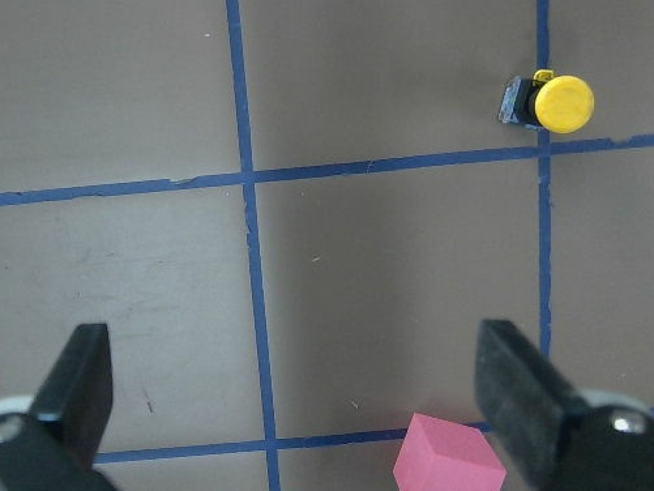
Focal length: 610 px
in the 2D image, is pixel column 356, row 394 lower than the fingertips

Yes.

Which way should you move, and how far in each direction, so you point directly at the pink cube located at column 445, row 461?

It needs 13.2 centimeters to the right and 23.1 centimeters down.

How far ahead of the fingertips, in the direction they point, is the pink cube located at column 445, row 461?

About 26.5 centimeters.

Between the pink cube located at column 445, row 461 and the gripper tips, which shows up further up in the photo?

The gripper tips are further up in the photo.

